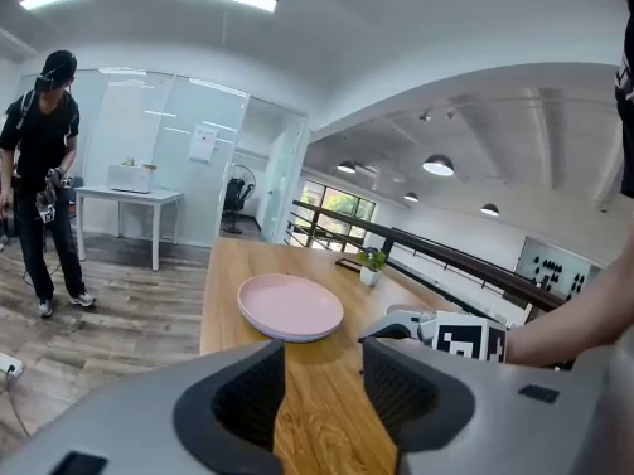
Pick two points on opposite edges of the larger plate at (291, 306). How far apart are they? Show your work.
Physical span ~ 24.3 cm
Opposite edges: (239, 291), (339, 325)
Apparent span = sqrt((339 - 239)**2 + (325 - 291)**2) = 106 px
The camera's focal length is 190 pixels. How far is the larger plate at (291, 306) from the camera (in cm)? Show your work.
Depth = focal length * physical span / apparent span = 190 * 24.3 / 106 = 43.6 cm
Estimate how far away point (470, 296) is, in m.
4.64
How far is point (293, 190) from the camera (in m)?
2.88
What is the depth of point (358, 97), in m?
1.79
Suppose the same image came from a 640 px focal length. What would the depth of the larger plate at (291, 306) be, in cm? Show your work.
Depth = focal length * physical span / apparent span = 640 * 24.3 / 106 = 146.7 cm
